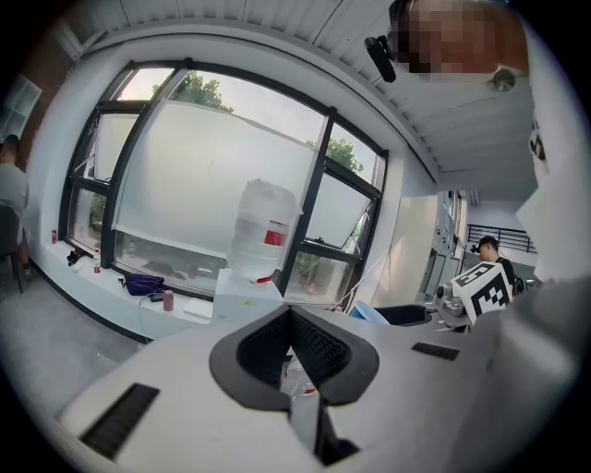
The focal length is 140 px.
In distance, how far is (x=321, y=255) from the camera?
136.0 centimetres

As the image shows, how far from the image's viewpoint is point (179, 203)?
3.026 feet

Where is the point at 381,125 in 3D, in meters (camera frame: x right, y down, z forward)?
(1.021, -1.305, 1.210)

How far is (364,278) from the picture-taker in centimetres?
150.0

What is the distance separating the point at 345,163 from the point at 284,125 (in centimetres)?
79.8

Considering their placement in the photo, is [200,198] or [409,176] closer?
[200,198]

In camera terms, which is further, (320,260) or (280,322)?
(320,260)

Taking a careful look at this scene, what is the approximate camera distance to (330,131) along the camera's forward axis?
1.222 m

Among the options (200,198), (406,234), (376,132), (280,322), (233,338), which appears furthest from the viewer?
(376,132)

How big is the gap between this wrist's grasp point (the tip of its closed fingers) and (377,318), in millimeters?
168

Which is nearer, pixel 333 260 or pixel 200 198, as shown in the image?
pixel 200 198

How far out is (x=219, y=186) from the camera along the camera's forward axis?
1.017m

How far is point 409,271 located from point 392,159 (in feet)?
4.749

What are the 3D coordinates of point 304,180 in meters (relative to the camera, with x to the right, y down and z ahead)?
(0.095, -0.533, 1.264)

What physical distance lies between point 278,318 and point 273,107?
1663mm

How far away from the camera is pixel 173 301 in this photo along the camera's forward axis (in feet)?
2.444

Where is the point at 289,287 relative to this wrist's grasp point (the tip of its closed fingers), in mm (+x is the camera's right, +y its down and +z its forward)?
(-58, 481, 1303)

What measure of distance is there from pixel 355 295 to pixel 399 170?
1.632m

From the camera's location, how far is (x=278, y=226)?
579 millimetres

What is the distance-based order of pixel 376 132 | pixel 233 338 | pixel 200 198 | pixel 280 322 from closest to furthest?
pixel 233 338, pixel 280 322, pixel 200 198, pixel 376 132

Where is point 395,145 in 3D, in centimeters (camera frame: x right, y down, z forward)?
(134.9, -121.8, 141.9)

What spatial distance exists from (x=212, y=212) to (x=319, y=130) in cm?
134.0

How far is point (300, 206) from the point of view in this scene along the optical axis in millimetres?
1226

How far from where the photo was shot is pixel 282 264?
1.249m

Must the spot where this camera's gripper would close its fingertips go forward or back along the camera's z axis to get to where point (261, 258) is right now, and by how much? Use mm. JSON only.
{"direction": "forward", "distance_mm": 456}

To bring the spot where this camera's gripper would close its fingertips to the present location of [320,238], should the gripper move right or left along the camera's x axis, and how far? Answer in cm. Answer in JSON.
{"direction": "right", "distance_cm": 26.6}

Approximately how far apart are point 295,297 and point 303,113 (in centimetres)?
198.0
